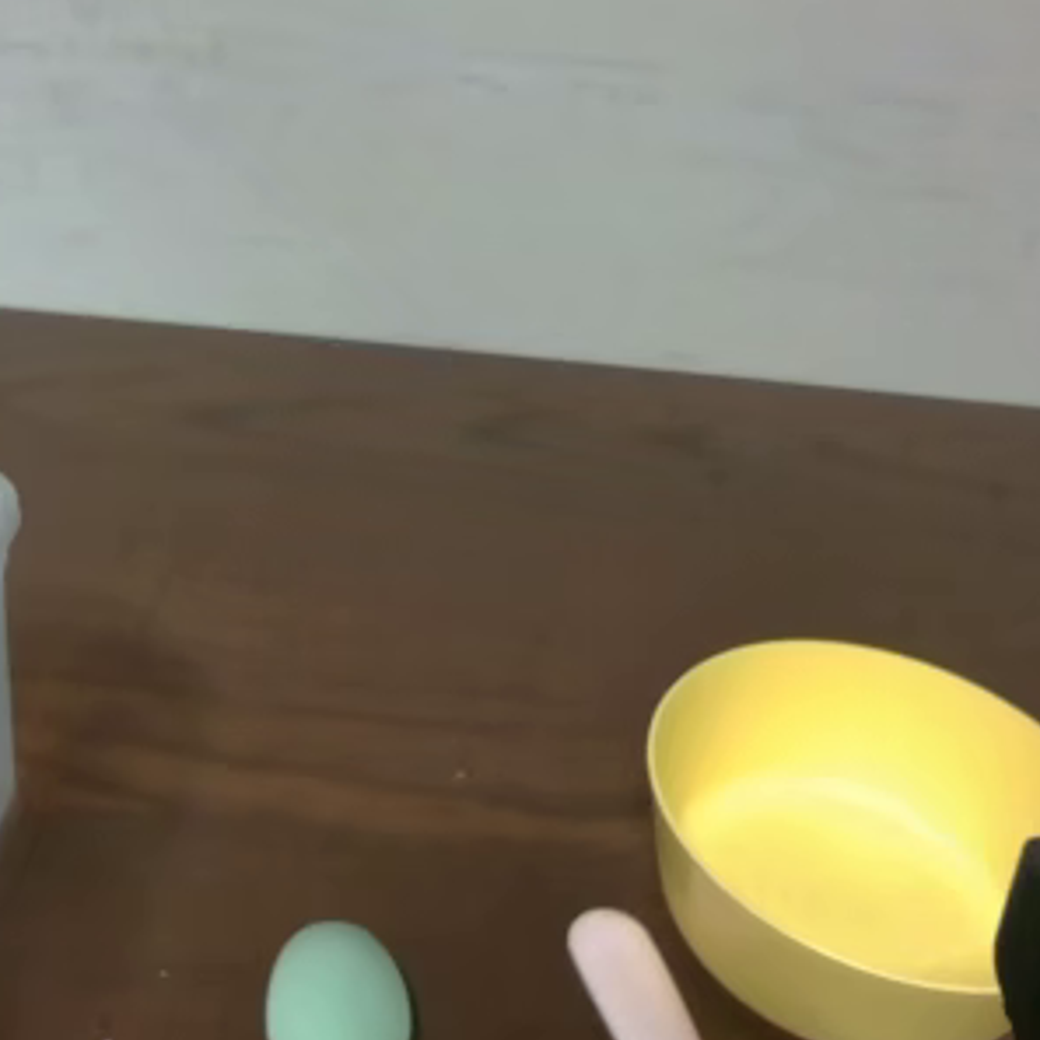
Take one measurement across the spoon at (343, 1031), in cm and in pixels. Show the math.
Actual size ≈ 3.3 cm
Edge pixels: (267, 1031), (411, 1031)
Size in pixels = 411 - 267 = 144 px
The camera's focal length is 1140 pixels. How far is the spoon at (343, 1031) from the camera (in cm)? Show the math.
Distance from the camera = focal length · actual size / size in pixels = 1140 · 3.3 / 144 = 26.1 cm
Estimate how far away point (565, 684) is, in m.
0.384
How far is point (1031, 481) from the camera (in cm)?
53.7
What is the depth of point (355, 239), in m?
0.575
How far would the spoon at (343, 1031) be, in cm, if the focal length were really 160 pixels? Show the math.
Distance from the camera = focal length · actual size / size in pixels = 160 · 3.3 / 144 = 3.7 cm
